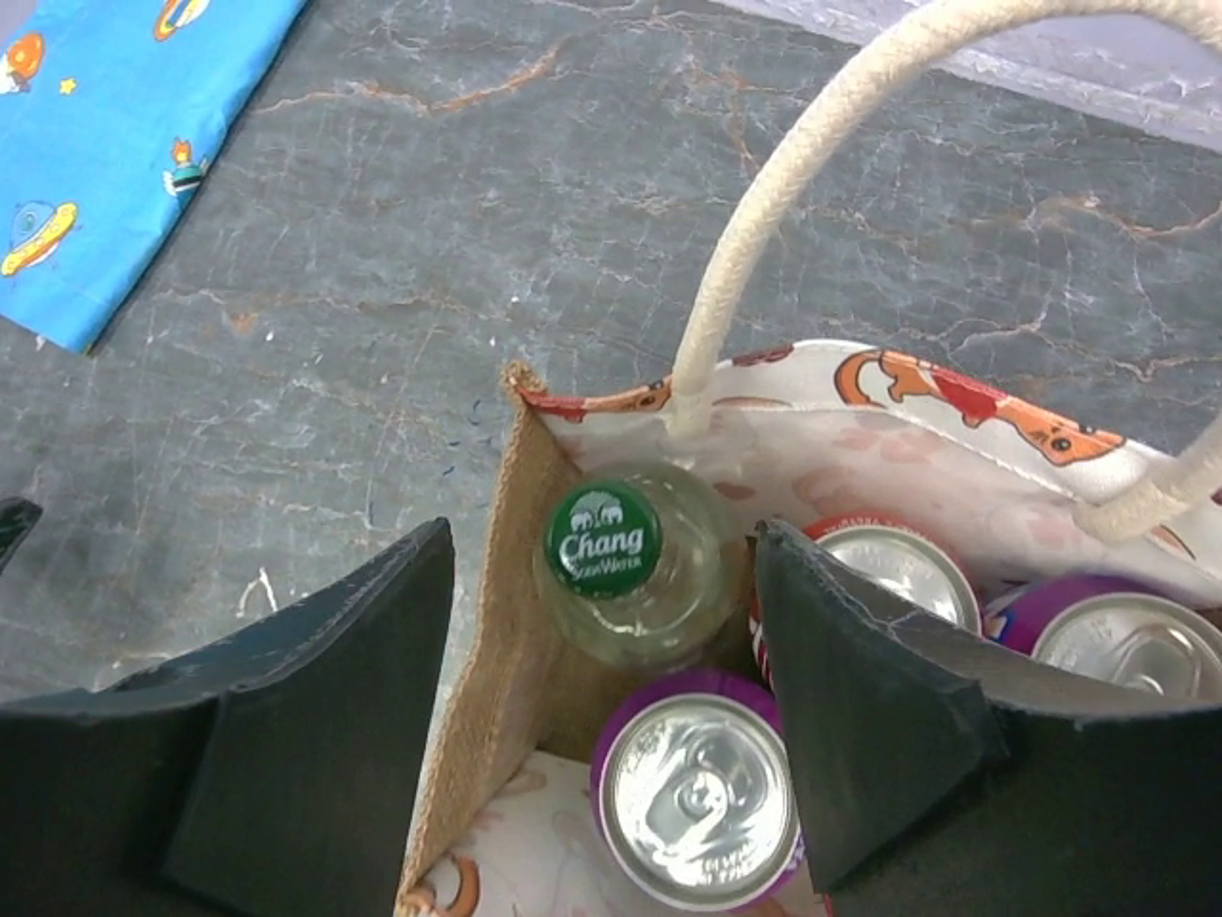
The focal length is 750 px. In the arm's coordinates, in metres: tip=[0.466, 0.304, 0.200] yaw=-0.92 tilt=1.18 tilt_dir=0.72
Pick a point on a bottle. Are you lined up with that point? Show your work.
Bottle: at (642, 568)
Spot straight below the gripper: (610, 554)
Gap right in the picture ~ 0.007 m
Gap up in the picture ~ -0.003 m
Picture right, in the arm's axes = (cos(yaw), sin(yaw)) = (cos(-0.92), sin(-0.92)) = (0.606, -0.796)
Picture up, in the arm's axes = (-sin(yaw), cos(yaw)) = (0.796, 0.606)
Move = gap right * picture right + gap up * picture up = 0.007 * (0.606, -0.796) + (-0.003) * (0.796, 0.606) = (0.002, -0.007) m
New position = tip + move = (0.466, 0.304) + (0.002, -0.007) = (0.468, 0.297) m
Distance to move = sqrt(0.002**2 + (-0.007)**2) = 0.007 m
Lined up (within 0.02 m)? 0.007 < 0.02, so yes
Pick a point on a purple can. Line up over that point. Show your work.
Purple can: at (690, 772)
Spot straight below the gripper: (610, 554)
Gap right in the picture ~ 0.012 m
Gap up in the picture ~ -0.050 m
Picture right, in the arm's axes = (cos(yaw), sin(yaw)) = (cos(-0.92), sin(-0.92)) = (0.606, -0.796)
Picture up, in the arm's axes = (-sin(yaw), cos(yaw)) = (0.796, 0.606)
Move = gap right * picture right + gap up * picture up = 0.012 * (0.606, -0.796) + (-0.050) * (0.796, 0.606) = (-0.033, -0.040) m
New position = tip + move = (0.466, 0.304) + (-0.033, -0.040) = (0.433, 0.264) m
Distance to move = sqrt((-0.033)**2 + (-0.040)**2) = 0.052 m
Already lined up (within 0.02 m)? 0.052 >= 0.02, so no
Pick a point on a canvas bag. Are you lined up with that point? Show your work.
Canvas bag: at (808, 430)
Spot straight below the gripper: (610, 554)
Gap right in the picture ~ 0.050 m
Gap up in the picture ~ 0.045 m
Picture right, in the arm's axes = (cos(yaw), sin(yaw)) = (cos(-0.92), sin(-0.92)) = (0.606, -0.796)
Picture up, in the arm's axes = (-sin(yaw), cos(yaw)) = (0.796, 0.606)
Move = gap right * picture right + gap up * picture up = 0.050 * (0.606, -0.796) + 0.045 * (0.796, 0.606) = (0.066, -0.013) m
New position = tip + move = (0.466, 0.304) + (0.066, -0.013) = (0.532, 0.291) m
Distance to move = sqrt(0.066**2 + (-0.013)**2) = 0.067 m
Lined up (within 0.02 m)? 0.067 >= 0.02, so no
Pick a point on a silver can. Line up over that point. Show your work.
Silver can: at (1138, 640)
Spot straight below the gripper: (610, 554)
Gap right in the picture ~ 0.128 m
Gap up in the picture ~ -0.016 m
Picture right, in the arm's axes = (cos(yaw), sin(yaw)) = (cos(-0.92), sin(-0.92)) = (0.606, -0.796)
Picture up, in the arm's axes = (-sin(yaw), cos(yaw)) = (0.796, 0.606)
Move = gap right * picture right + gap up * picture up = 0.128 * (0.606, -0.796) + (-0.016) * (0.796, 0.606) = (0.065, -0.112) m
New position = tip + move = (0.466, 0.304) + (0.065, -0.112) = (0.531, 0.192) m
Distance to move = sqrt(0.065**2 + (-0.112)**2) = 0.129 m
Already lined up (within 0.02 m)? 0.129 >= 0.02, so no
